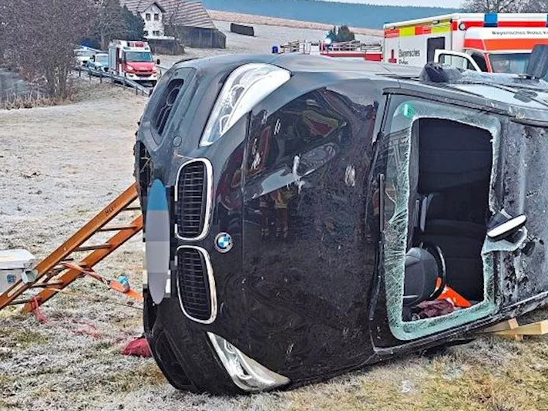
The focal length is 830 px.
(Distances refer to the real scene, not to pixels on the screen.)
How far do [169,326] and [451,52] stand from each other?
972cm

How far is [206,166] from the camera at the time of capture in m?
3.88

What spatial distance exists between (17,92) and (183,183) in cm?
3699

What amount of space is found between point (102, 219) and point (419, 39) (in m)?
12.3

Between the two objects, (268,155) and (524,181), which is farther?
(524,181)

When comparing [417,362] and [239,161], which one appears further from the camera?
[417,362]

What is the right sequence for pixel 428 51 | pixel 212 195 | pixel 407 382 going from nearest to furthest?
pixel 212 195
pixel 407 382
pixel 428 51

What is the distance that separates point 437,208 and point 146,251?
2.25 metres

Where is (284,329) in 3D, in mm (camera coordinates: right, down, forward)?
(50, 619, 4141)

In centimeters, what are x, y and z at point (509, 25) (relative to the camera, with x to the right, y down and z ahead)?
(415, -319, 1444)

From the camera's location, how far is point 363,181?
4174 mm

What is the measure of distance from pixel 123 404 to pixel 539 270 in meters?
2.60

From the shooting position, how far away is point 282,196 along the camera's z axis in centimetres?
397

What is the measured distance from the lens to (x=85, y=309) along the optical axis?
6.22 metres

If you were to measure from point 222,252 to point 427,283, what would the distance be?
163cm

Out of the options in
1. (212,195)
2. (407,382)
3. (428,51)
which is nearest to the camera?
(212,195)

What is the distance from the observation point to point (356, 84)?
4220 mm

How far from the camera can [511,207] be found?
4.72 metres

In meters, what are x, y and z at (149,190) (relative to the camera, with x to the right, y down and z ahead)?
(-0.59, -0.07, 4.06)

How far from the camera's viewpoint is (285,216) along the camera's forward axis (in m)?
3.99

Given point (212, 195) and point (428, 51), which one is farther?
point (428, 51)

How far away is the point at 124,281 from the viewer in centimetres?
569

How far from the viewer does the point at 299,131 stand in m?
4.03
